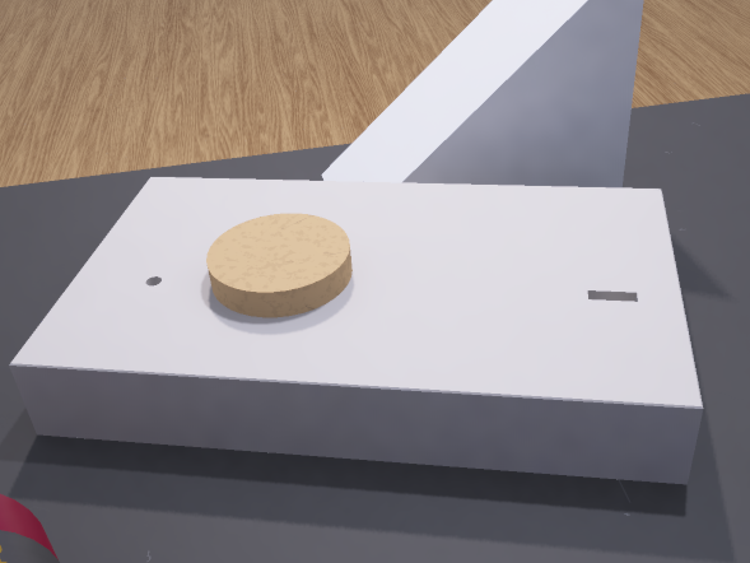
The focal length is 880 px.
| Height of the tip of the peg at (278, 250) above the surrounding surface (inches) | 0.4 |
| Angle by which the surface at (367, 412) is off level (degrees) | 90 |
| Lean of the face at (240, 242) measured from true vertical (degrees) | 90 |
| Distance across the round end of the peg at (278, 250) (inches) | 1.9 |
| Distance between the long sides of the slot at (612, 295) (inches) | 0.2 |
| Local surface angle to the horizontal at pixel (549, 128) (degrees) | 90 |
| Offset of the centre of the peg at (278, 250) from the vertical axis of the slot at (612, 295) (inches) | 4.4 |
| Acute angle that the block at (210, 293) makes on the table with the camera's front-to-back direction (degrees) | 78 |
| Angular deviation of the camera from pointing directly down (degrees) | 55 |
